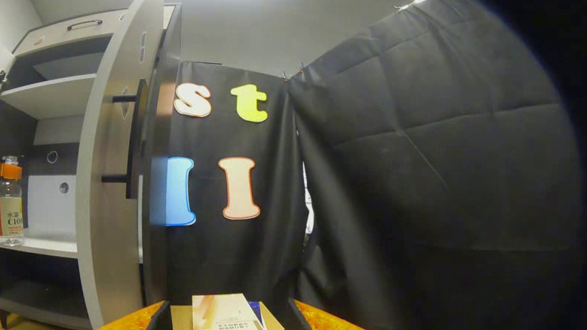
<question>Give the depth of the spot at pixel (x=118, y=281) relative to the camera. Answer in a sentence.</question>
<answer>The spot at pixel (x=118, y=281) sits about 18.4 centimeters away.</answer>
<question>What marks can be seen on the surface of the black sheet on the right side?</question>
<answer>Creases and fold lines</answer>
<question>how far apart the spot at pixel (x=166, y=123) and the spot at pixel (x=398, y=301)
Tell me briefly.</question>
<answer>Approximately 94.0 centimeters.</answer>
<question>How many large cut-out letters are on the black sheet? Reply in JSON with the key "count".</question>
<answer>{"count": 4}</answer>
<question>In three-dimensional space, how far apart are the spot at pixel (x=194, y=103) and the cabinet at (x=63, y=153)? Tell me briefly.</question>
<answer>Around 60.9 centimeters.</answer>
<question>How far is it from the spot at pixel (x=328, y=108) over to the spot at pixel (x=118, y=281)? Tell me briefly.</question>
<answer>100.8 centimeters</answer>
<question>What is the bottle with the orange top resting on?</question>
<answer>The bottle is on a shelf inside the cabinet.</answer>
